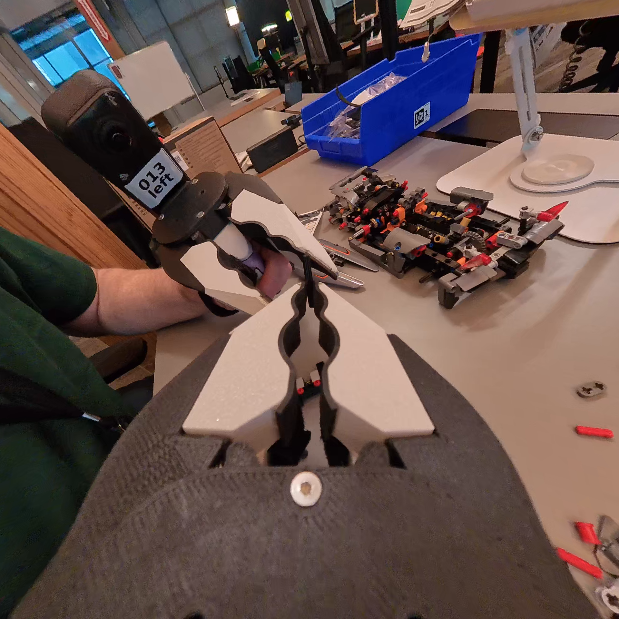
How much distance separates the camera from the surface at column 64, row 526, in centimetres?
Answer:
19.7 cm
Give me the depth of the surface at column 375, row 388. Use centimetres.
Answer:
7.4 cm
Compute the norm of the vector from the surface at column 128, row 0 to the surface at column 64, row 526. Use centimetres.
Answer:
770.0 cm
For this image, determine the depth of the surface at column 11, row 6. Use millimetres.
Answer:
3731 mm
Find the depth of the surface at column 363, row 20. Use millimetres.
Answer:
2307 mm
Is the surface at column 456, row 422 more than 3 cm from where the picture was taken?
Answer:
Yes
